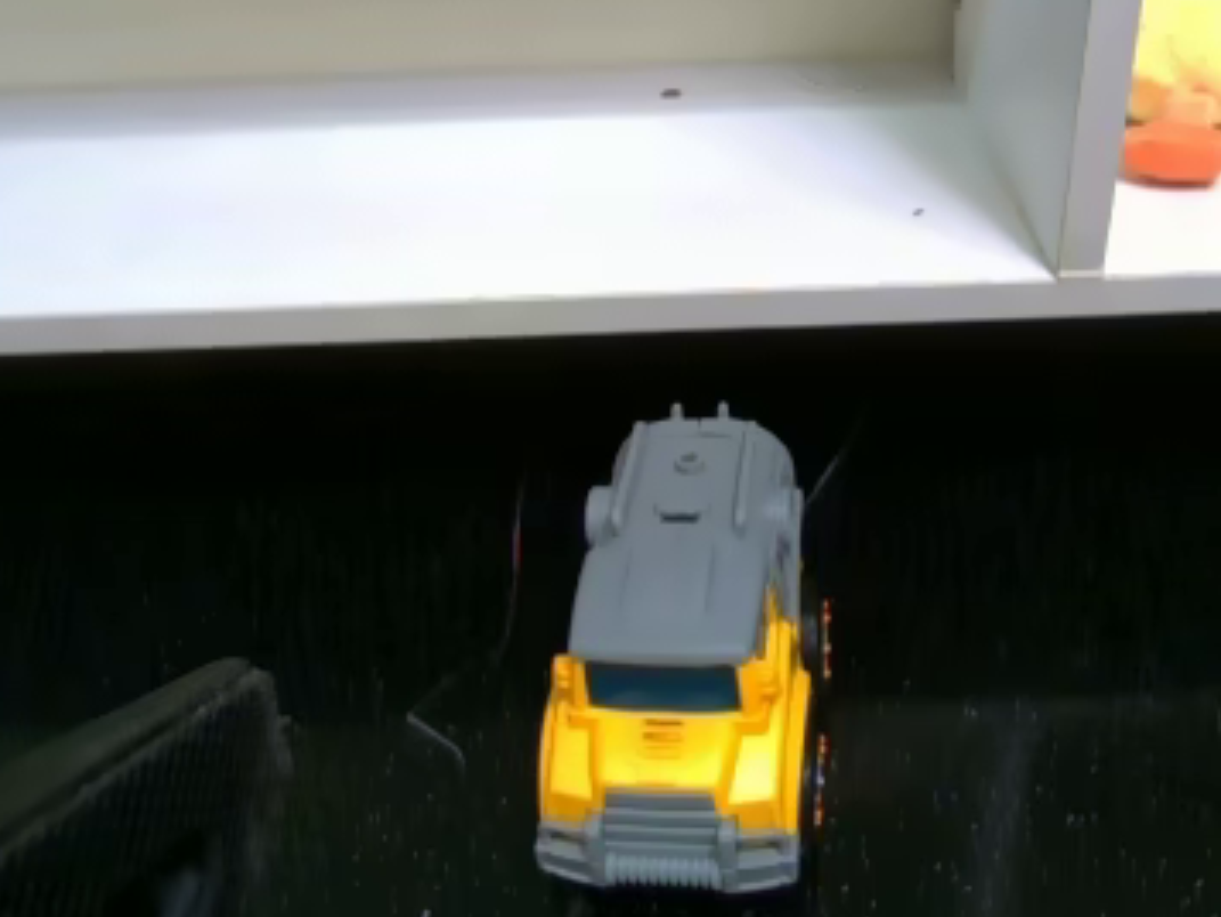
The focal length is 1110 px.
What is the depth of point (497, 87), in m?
0.439
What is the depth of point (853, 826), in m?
0.266
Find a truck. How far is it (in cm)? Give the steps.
Pixel: (682, 733)
Endpoints: (676, 887), (697, 419)
Span in pixels = √((697 − 676)² + (887 − 419)²) = 468 px
True span ≈ 10.8 cm
Distance = focal length × true span / span in pixels = 1110 × 10.8 / 468 = 25.6 cm
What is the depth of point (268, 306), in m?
0.302
